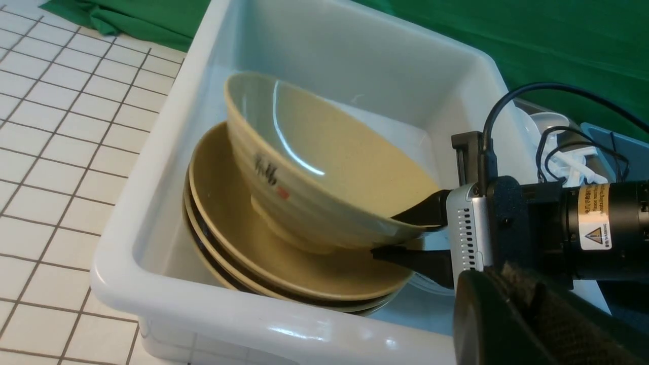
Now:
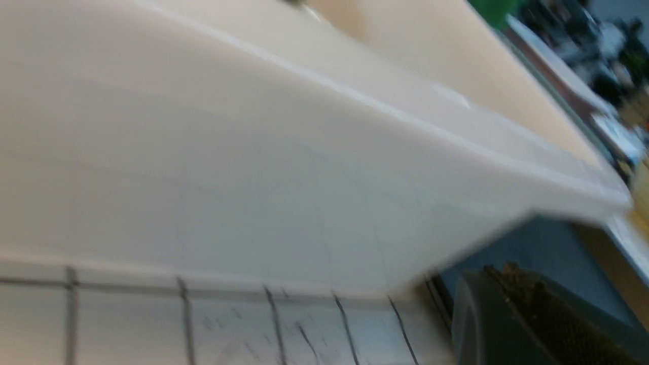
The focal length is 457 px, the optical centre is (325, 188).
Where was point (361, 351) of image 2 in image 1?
out of view
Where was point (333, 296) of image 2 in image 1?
out of view
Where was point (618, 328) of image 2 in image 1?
on the gripper
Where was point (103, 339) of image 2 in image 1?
out of view
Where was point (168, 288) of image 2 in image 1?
out of view
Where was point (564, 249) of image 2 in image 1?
out of view
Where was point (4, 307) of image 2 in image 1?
out of view
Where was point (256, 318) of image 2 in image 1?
out of view
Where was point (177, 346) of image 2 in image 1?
out of view
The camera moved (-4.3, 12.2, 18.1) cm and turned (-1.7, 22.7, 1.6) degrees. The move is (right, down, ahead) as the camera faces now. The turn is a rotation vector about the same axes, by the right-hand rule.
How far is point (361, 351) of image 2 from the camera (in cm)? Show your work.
Same point in image 1: out of view, so can't triangulate
Depth ≈ 26.2 cm
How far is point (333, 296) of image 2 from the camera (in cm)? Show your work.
Same point in image 1: out of view, so can't triangulate
Depth ≈ 28.0 cm
